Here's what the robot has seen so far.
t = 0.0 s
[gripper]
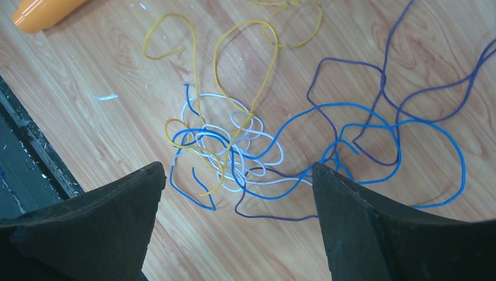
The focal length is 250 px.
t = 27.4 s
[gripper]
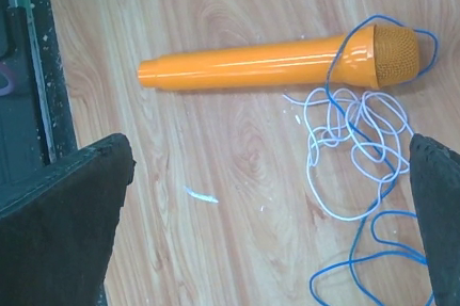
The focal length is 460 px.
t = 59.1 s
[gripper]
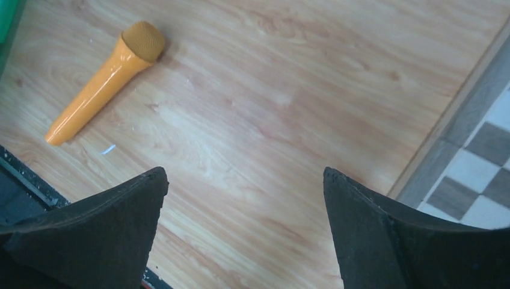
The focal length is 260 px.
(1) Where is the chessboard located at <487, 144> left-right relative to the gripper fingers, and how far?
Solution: 0.209 metres right
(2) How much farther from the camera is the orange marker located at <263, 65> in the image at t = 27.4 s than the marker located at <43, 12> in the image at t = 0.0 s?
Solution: 0.107 metres
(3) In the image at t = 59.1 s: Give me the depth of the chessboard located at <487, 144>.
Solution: 0.221 metres
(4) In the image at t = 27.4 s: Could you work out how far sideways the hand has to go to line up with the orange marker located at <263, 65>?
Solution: 0.011 metres left
